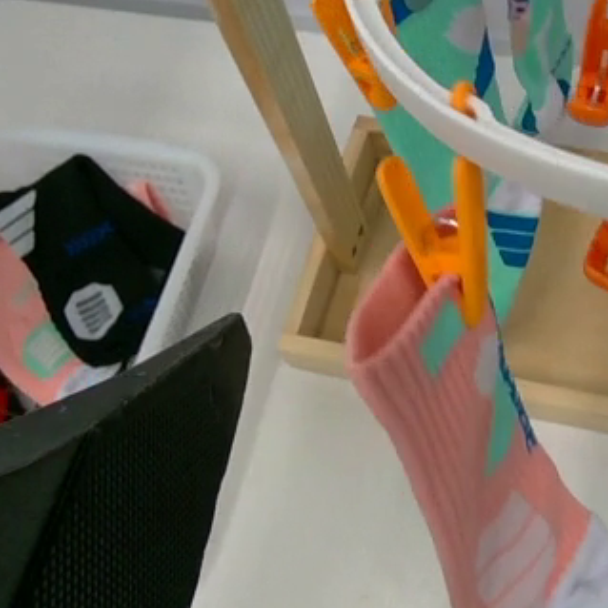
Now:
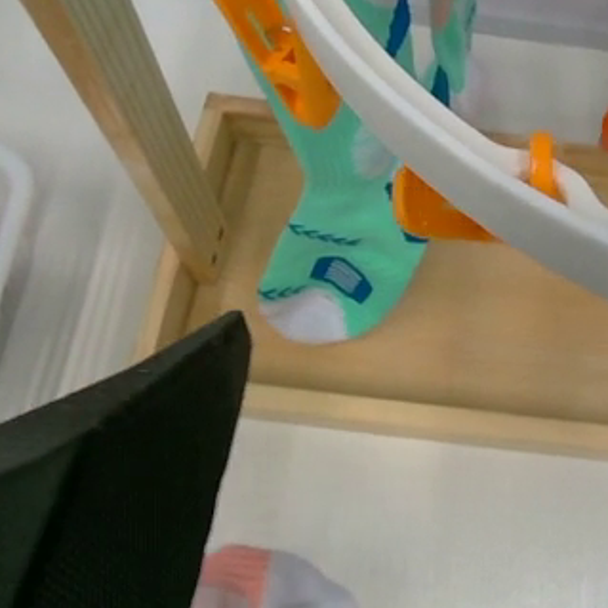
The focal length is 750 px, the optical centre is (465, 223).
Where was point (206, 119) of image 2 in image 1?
[354, 137]
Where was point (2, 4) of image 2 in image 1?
[207, 47]
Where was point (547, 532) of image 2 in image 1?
out of view
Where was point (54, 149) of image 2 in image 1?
[238, 160]
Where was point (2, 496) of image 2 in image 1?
on the gripper
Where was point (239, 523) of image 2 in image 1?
[360, 469]
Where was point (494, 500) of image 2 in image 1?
[580, 474]
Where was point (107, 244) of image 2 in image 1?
[273, 237]
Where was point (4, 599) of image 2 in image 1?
on the gripper
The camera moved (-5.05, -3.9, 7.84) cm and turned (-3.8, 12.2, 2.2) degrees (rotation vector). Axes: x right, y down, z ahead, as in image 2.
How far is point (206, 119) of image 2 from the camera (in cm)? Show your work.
In image 1: (354, 137)
Lens distortion: small
Corrected for the turn = (354, 137) rotated by (3.8, -12.2, -2.2) degrees = (176, 87)
Parallax in y = 87 - 119 = -32 px
Pixels from centre = 87 - 223 = -136 px
Depth = (focal length * move down - pixels from centre * move ahead) / parallax = (750 * (-3.9) - (-136) * 7.84) / (-32) = (-2925 - (-1066.24)) / (-32) = -1858.76 / (-32) = 58.1 cm
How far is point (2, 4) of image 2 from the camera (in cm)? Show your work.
In image 1: (207, 47)
Lens distortion: too large to triangulate
Depth by eye: about 66.1 cm
